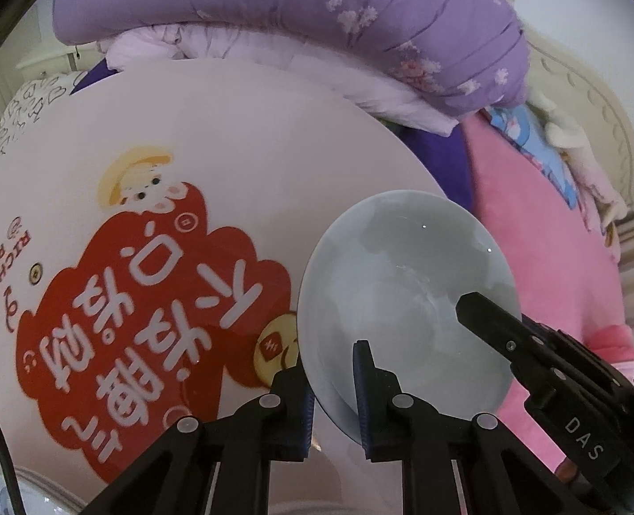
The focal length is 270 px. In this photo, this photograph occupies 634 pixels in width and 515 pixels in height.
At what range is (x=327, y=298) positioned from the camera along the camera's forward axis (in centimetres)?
12.3

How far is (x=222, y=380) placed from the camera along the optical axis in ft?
0.535

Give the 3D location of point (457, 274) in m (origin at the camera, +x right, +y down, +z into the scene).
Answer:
(0.075, 0.008, 0.140)

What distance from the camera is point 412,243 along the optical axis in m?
0.137

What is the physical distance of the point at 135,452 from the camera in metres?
0.125

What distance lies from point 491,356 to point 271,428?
0.409 feet

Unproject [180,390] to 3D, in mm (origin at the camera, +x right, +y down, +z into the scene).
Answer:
(-88, 82, 152)

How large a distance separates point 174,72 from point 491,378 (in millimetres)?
393

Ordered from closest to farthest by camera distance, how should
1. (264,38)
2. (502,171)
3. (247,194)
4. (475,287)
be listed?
(475,287)
(247,194)
(264,38)
(502,171)

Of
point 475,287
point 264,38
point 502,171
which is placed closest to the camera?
point 475,287

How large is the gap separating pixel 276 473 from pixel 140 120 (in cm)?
31.3

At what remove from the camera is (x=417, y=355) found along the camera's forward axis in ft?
0.454

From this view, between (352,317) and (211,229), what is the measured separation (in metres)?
0.123

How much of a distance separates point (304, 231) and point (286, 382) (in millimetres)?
142

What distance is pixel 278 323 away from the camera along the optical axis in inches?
7.41

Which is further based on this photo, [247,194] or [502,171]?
[502,171]

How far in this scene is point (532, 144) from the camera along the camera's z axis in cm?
75.7

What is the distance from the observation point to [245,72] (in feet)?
0.882

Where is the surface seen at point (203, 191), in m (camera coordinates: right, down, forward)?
(-0.087, -0.052, 0.205)

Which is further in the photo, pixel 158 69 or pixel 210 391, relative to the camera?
pixel 158 69

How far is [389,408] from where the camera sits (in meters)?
0.071

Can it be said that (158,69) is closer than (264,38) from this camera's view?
Yes

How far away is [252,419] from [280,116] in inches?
10.39
